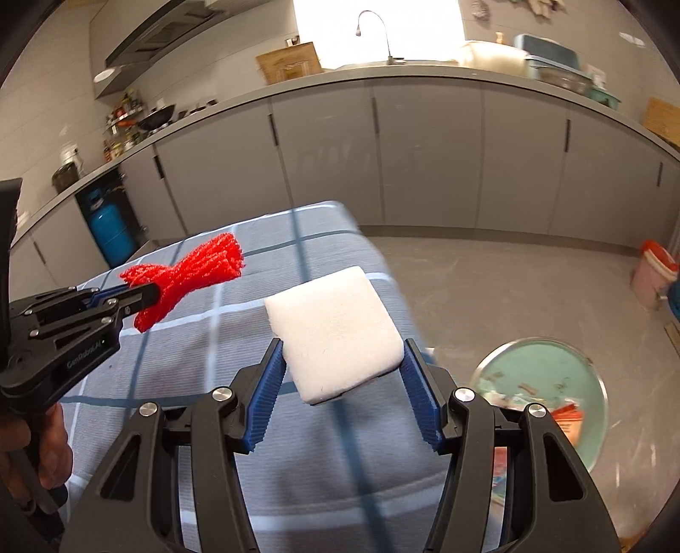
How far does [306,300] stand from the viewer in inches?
5.07

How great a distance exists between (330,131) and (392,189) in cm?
36.2

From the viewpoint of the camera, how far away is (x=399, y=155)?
952 mm

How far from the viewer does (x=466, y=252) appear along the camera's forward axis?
42.54 inches

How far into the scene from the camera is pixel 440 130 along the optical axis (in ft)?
2.758

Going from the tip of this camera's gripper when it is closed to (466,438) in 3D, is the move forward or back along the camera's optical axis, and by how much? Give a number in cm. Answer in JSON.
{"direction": "back", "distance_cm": 7.5}

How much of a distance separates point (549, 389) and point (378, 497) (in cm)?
35.5

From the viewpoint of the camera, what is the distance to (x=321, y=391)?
0.104 m

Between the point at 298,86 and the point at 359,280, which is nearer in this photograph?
the point at 359,280

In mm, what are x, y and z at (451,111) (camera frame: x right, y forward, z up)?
(419, 776, 635)

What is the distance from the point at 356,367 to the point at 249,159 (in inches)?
48.59

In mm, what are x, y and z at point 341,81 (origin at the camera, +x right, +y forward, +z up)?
(4, 793, 754)

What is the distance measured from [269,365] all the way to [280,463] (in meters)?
0.102

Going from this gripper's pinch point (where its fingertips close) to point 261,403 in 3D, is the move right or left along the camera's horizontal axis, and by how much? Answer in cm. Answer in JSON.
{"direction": "left", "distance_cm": 2.8}

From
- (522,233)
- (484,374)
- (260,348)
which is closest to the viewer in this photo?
(260,348)

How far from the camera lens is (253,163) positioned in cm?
110.2

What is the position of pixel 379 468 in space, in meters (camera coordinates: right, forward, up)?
(0.024, 0.130, -0.116)

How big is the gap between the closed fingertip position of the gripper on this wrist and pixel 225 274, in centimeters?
10.2

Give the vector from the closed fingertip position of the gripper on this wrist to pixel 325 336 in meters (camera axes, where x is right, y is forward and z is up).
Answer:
(-0.008, -0.011, 0.011)

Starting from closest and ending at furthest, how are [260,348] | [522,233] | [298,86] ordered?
[260,348] < [298,86] < [522,233]

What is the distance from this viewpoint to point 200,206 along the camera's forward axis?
4.358ft

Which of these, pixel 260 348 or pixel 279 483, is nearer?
pixel 279 483

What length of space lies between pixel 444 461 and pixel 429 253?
106.1 cm

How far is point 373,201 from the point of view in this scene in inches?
44.04

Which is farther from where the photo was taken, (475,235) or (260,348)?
(475,235)

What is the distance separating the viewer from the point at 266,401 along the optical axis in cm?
8.4

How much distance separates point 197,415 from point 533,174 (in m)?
1.249
